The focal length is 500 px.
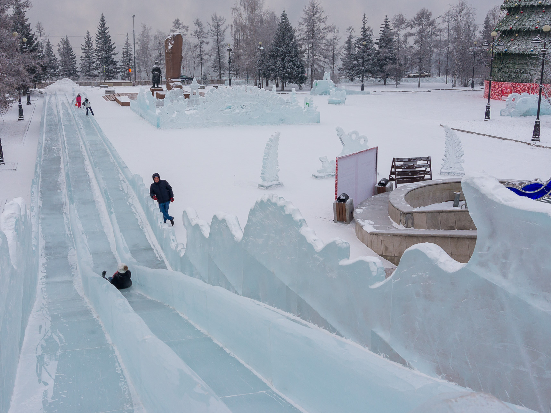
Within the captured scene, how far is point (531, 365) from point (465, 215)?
7.75 m

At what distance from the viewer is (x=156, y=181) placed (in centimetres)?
1125

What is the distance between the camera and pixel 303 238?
5.98m

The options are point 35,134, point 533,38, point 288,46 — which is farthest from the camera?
point 288,46

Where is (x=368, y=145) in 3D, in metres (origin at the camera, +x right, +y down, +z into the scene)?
(3.52, -2.36, 19.64)

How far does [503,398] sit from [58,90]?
66163 millimetres

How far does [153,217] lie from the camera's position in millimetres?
11118

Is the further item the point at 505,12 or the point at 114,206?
the point at 505,12

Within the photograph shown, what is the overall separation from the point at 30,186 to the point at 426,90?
52.5 metres

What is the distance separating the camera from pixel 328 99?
43200 mm

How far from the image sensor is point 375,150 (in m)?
13.2

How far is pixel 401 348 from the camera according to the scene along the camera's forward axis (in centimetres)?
455

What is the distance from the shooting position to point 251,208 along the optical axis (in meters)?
6.83

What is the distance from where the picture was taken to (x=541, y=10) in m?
39.4

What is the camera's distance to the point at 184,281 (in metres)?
7.05

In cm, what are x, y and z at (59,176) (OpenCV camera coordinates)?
(-738, -101, 1660)

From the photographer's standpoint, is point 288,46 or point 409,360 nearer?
point 409,360

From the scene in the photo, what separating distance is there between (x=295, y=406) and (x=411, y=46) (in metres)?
80.3

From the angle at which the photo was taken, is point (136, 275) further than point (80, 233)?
No

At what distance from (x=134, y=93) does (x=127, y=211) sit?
1579 inches

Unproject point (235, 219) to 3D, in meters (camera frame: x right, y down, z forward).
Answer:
(-0.61, 0.19, 7.60)

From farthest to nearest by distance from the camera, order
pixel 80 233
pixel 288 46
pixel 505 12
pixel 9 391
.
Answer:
pixel 288 46 > pixel 505 12 > pixel 80 233 > pixel 9 391

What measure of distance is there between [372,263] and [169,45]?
45.1 m
